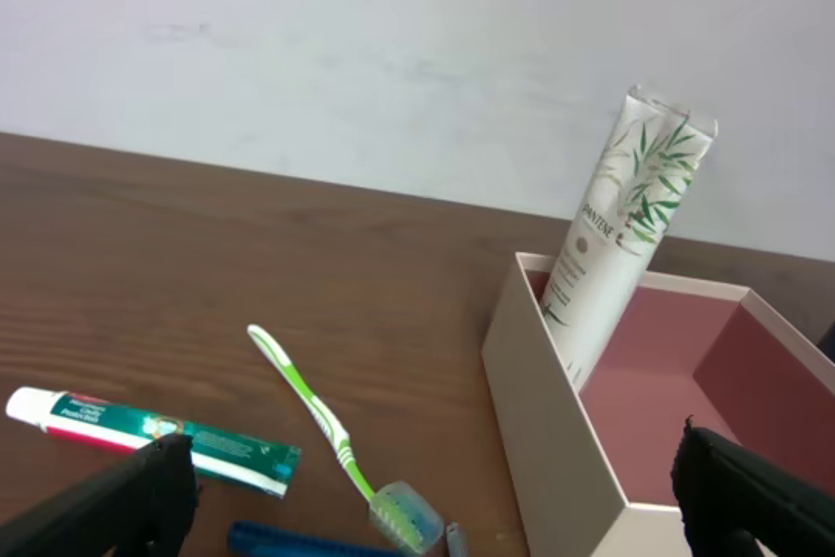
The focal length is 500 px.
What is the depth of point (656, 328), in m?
0.391
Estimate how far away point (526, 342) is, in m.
0.301
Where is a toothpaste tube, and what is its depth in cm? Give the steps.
Position in the image: (252, 461)
Endpoints: (12, 396), (291, 473)
Span in pixels = sqrt((291 - 12)^2 + (473 - 396)^2) = 289 px
Physical span: about 14.7 cm
Distance from the camera = focal length * physical span / span in pixels = 500 * 14.7 / 289 = 25.4 cm
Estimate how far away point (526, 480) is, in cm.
27.8
